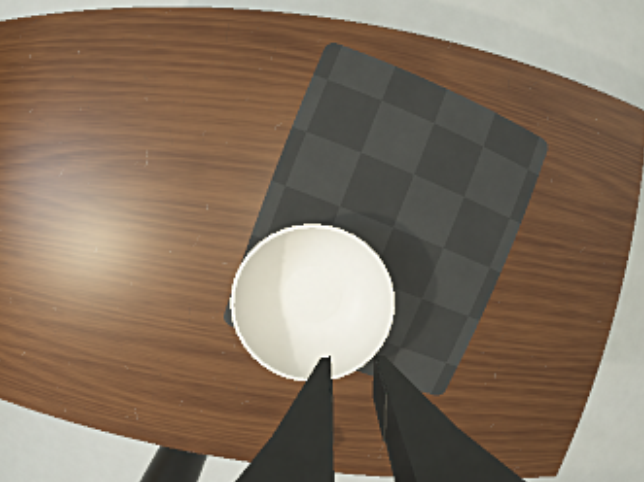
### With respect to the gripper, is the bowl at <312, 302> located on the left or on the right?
Left.

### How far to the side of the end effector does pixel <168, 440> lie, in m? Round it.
Left by 0.20 m.

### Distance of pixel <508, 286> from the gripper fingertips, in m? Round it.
0.35 m.

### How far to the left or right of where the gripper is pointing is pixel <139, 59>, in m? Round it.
Left by 0.21 m.

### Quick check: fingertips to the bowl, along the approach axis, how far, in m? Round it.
0.28 m.

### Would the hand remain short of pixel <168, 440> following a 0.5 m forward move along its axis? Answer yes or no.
No.

